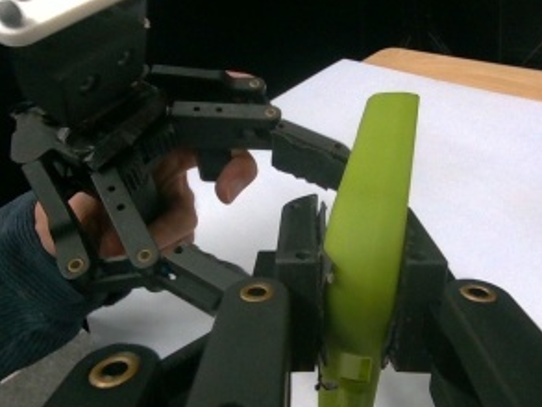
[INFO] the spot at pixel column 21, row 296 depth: 23.4 cm.
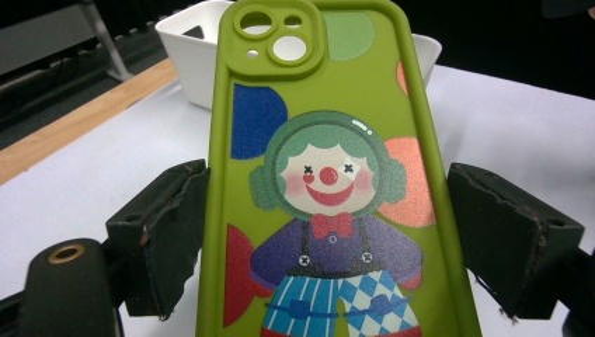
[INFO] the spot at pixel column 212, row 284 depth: 7.6 cm.
